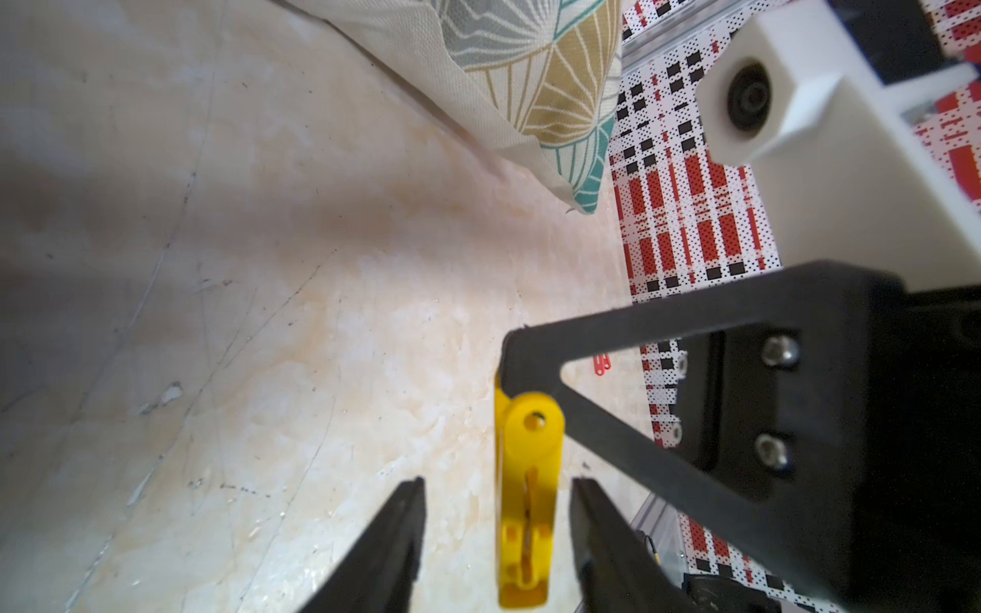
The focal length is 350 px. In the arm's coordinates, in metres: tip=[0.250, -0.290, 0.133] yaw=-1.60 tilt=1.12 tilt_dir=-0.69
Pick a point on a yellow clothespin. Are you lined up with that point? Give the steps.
Yellow clothespin: at (529, 422)
Where the gripper would land if lowered straight down: (297, 468)
Error right in the image ≈ -0.017 m (as if seen from straight overhead; perspective puts the point's pixel right of the landing spot)
Error up in the image ≈ 0.018 m
Image right, in the arm's axes = (cos(yaw), sin(yaw)) = (cos(-1.60), sin(-1.60)) = (-0.029, -1.000)
Image up, in the arm's axes = (-sin(yaw), cos(yaw)) = (1.000, -0.029)
Move = error right × image right + error up × image up = -0.017 × (-0.029, -1.000) + 0.018 × (1.000, -0.029) = (0.018, 0.016) m
New position = tip + move = (0.250, -0.290) + (0.018, 0.016) = (0.268, -0.274) m
Distance to move = √(0.018² + 0.016²) = 0.024 m
Lined up (within 0.02 m)? 0.024 ≥ 0.02, so no
